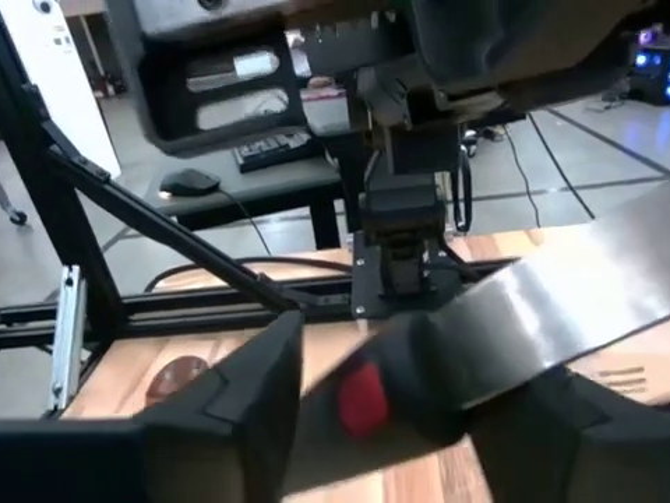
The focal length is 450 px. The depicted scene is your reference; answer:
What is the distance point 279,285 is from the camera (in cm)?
52.9

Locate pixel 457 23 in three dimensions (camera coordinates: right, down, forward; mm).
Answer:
(21, -39, 78)

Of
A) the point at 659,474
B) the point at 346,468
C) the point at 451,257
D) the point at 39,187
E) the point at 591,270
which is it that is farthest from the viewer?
the point at 451,257

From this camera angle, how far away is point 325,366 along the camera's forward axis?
46.5 centimetres

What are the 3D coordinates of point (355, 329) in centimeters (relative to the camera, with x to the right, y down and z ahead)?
(2.3, 8.7, 51.1)

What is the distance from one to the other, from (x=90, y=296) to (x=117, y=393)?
123 mm

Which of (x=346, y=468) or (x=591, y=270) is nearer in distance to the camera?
(x=591, y=270)

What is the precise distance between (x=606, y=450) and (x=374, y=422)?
0.042 meters

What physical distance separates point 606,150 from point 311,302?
3.451 m

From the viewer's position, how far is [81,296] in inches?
20.05

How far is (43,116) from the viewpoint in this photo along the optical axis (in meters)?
0.441

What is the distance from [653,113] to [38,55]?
16.020 ft

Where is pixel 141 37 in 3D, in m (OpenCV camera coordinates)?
(-0.038, -0.042, 0.089)

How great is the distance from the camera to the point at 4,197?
337.8 centimetres

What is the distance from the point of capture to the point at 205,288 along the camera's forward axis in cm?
60.2

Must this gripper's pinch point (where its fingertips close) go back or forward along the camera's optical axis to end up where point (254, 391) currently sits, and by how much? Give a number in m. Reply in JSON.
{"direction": "back", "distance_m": 0.042}

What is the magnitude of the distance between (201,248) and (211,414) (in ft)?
1.490

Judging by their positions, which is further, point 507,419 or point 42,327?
point 42,327

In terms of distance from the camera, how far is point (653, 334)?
1.422ft

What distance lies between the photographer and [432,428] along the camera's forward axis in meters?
0.083

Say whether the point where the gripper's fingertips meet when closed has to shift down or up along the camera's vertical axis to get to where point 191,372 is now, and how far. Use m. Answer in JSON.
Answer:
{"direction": "down", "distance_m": 0.101}

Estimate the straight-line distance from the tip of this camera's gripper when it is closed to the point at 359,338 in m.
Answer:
0.394

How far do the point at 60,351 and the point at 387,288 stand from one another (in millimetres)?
360

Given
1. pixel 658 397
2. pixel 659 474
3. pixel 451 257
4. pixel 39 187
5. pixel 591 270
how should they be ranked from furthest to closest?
pixel 451 257 → pixel 39 187 → pixel 658 397 → pixel 591 270 → pixel 659 474

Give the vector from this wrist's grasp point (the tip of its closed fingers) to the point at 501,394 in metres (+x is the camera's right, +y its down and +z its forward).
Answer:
(0.018, 0.005, -0.032)

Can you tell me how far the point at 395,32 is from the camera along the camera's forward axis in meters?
0.106

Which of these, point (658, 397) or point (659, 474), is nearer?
point (659, 474)
